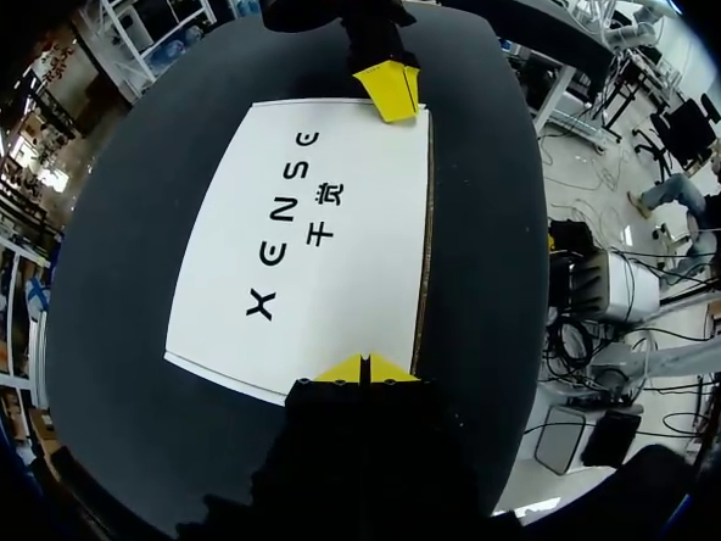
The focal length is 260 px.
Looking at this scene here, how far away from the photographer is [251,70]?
9.59 inches

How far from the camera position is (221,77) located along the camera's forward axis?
0.823 ft

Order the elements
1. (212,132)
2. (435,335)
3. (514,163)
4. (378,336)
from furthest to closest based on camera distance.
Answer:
(212,132) > (514,163) > (435,335) > (378,336)

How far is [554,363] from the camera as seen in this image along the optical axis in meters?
0.687

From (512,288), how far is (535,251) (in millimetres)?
36

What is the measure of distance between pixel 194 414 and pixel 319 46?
427 millimetres

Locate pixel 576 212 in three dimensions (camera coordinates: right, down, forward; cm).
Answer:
(112.1, -29.1, 96.0)

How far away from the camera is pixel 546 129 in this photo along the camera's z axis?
1103 millimetres

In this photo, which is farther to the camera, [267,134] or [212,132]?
[212,132]

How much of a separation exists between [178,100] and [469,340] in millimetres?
471

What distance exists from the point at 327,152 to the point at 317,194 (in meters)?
0.029

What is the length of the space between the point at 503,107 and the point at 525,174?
0.090m

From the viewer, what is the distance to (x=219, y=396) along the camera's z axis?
0.146 meters

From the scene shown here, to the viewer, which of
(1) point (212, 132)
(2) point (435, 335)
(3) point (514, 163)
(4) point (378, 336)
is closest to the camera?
(4) point (378, 336)

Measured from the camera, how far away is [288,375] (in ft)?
0.379

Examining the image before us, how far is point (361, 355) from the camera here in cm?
10.7

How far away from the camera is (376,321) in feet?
0.396

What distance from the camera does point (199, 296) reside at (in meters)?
0.129

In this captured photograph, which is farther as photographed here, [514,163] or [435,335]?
[514,163]

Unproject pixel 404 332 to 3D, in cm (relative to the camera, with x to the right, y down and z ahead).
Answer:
(2.1, 2.9, 11.9)

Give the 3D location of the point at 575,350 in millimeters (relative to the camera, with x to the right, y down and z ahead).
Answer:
(816, 314, 691)

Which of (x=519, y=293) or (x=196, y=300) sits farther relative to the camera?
(x=519, y=293)

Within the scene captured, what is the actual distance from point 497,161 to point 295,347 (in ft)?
0.661
